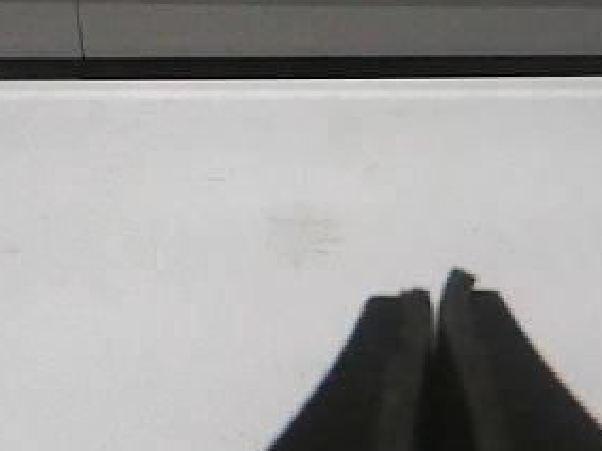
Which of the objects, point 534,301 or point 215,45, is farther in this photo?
point 215,45

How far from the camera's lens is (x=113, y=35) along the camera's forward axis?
1.969 feet

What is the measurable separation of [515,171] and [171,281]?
18.8 centimetres

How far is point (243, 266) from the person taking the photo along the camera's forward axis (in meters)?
0.498

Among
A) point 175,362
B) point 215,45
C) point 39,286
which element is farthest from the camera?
point 215,45

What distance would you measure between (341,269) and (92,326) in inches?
4.42

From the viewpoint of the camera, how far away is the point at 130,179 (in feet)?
1.784

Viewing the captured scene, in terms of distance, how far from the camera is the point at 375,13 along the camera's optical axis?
0.589 m

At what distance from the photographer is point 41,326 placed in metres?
0.474

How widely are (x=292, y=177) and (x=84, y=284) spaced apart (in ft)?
0.385

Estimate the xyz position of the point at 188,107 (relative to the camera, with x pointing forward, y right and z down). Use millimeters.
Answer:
(589, -62, -66)

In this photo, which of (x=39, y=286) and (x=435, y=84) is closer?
(x=39, y=286)

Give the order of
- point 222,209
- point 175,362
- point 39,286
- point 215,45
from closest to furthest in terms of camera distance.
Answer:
point 175,362, point 39,286, point 222,209, point 215,45

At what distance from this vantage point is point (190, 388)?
1.467ft

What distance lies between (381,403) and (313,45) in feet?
1.717

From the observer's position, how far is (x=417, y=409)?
99 mm

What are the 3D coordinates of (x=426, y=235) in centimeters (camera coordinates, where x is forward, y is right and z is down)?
(51.2, 6.1, 0.5)

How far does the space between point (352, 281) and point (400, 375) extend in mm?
388

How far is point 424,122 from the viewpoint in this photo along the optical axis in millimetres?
578

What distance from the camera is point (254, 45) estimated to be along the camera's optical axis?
1.985 feet

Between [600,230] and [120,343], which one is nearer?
[120,343]

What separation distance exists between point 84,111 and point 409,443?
518mm

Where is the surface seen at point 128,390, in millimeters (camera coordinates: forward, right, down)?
(447, -69, 66)
